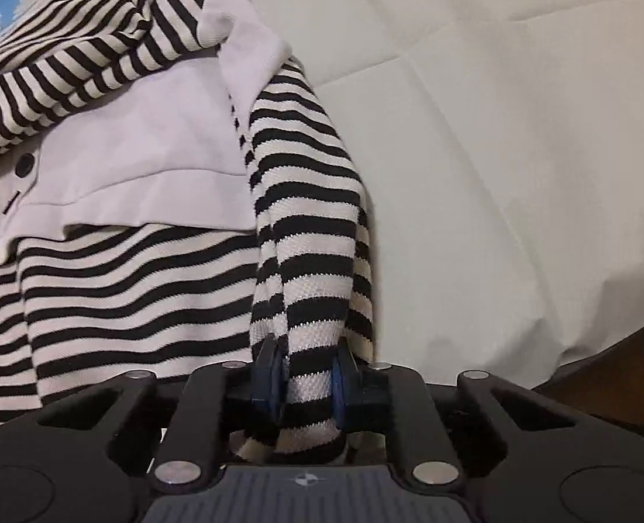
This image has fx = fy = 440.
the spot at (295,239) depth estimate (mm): 149
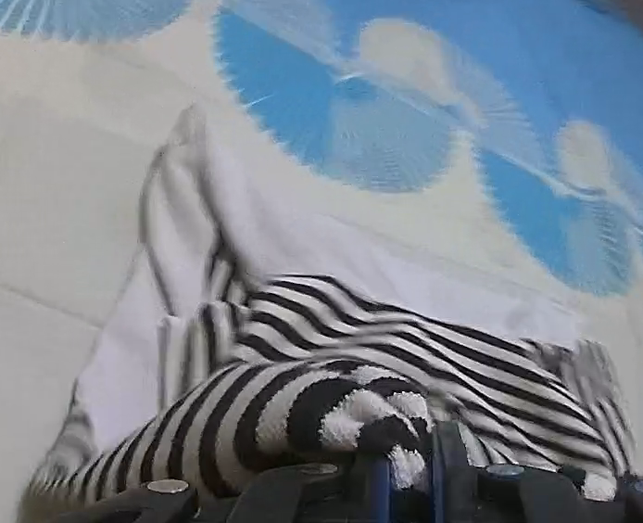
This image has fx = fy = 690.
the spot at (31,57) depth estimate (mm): 449
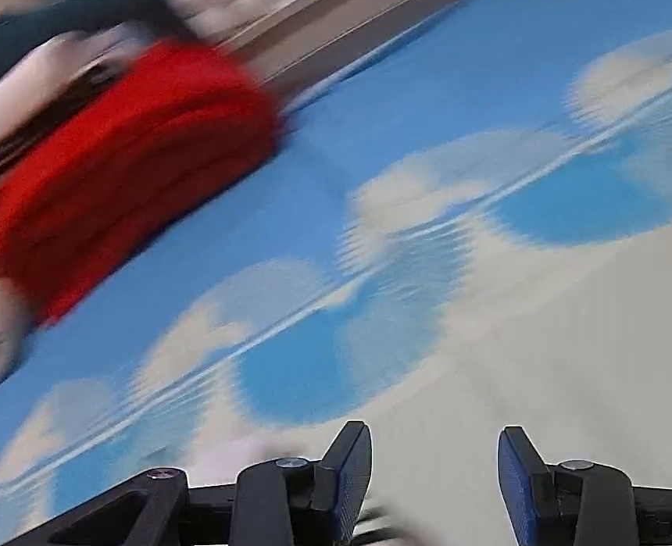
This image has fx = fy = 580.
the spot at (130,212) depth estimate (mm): 950
